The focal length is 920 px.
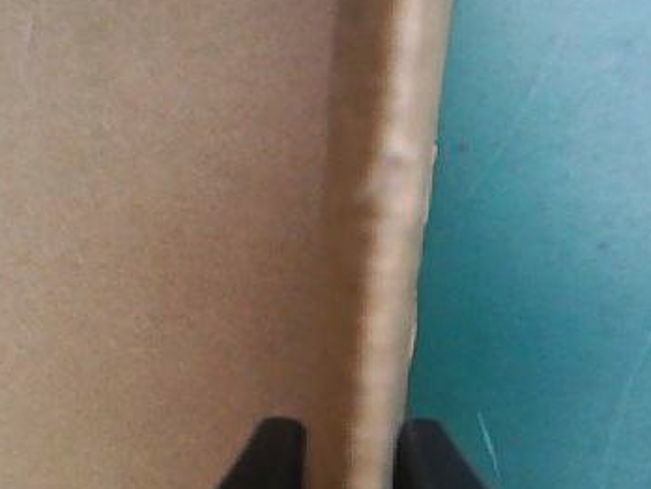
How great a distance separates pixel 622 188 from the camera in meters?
0.17

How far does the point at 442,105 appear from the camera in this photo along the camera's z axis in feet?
0.56

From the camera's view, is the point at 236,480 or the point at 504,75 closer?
the point at 236,480

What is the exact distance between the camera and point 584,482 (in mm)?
176

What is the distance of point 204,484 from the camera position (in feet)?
0.61

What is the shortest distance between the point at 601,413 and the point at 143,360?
0.293 feet

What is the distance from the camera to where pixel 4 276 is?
0.18 metres

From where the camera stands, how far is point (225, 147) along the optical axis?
17.5 centimetres

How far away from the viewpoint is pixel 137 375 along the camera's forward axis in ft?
0.61

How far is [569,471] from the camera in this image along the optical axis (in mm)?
176

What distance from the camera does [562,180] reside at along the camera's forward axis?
16.9cm

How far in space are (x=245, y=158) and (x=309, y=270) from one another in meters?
0.03

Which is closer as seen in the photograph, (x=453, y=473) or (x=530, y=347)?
(x=453, y=473)

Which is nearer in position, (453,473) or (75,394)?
(453,473)

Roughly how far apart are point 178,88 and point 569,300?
0.08 m

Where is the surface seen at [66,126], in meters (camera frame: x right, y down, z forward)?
(-0.050, -0.023, 0.178)

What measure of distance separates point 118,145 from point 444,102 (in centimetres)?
6.2

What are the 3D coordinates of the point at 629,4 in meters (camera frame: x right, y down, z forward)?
(0.053, -0.042, 0.162)

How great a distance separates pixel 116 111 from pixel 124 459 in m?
0.07

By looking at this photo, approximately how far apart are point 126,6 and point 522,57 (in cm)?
7.4

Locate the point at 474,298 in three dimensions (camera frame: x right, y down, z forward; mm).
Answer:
(28, 10, 174)
